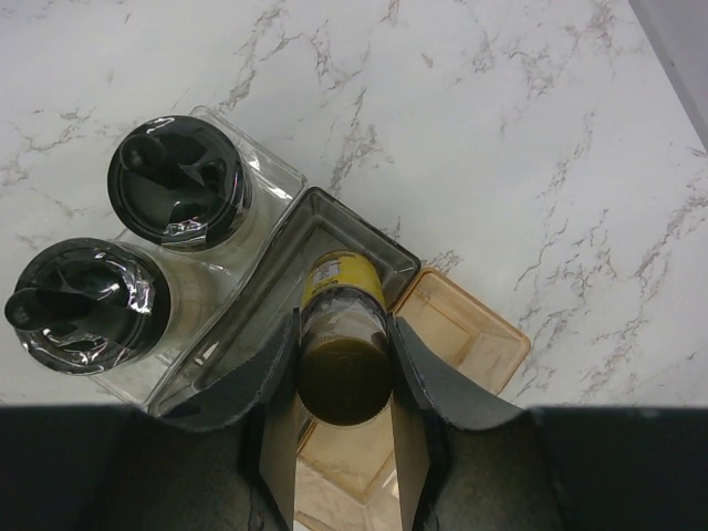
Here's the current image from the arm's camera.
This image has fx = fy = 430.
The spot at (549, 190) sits 33 cm from the camera.
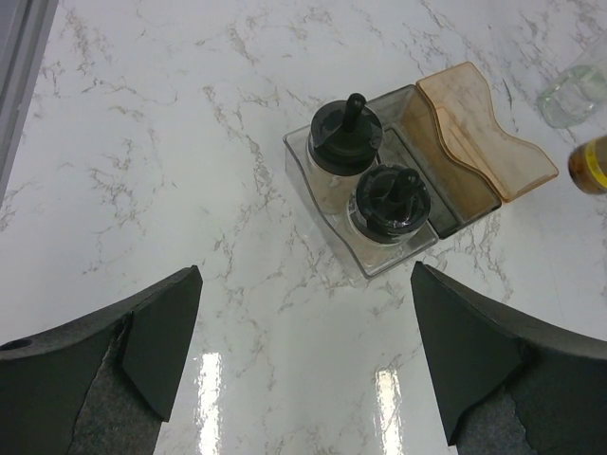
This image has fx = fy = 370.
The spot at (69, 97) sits 42 cm from the camera.
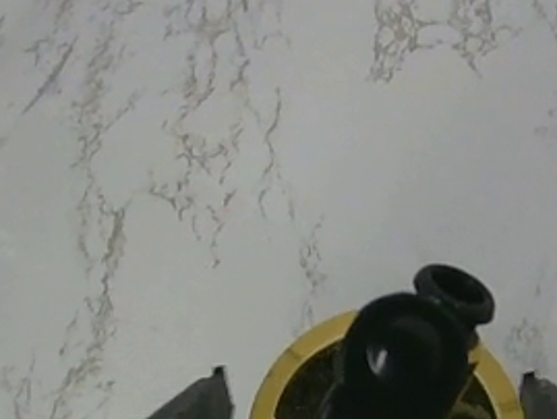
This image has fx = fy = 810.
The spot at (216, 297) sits 38 cm from the camera.
